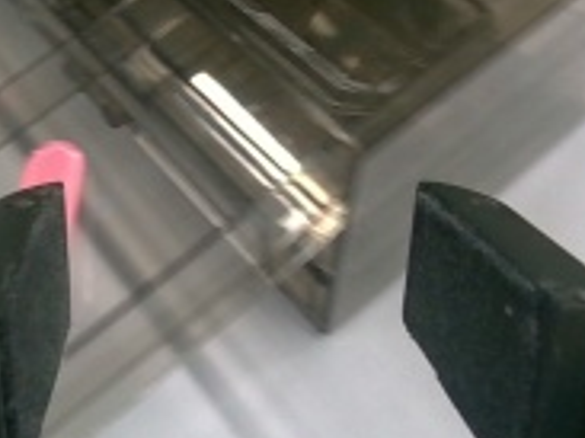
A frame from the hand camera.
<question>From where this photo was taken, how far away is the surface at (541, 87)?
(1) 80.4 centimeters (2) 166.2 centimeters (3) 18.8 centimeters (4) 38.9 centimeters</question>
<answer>(3)</answer>
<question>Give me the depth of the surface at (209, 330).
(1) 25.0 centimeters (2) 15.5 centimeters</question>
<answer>(2)</answer>
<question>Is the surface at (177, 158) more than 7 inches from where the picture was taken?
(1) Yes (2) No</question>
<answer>(1)</answer>
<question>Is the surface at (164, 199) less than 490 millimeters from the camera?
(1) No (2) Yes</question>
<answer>(2)</answer>
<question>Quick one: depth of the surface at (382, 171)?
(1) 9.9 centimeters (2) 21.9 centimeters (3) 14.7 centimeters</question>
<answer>(3)</answer>
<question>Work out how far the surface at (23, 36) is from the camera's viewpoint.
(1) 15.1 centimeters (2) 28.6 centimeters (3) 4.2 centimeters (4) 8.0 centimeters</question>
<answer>(2)</answer>
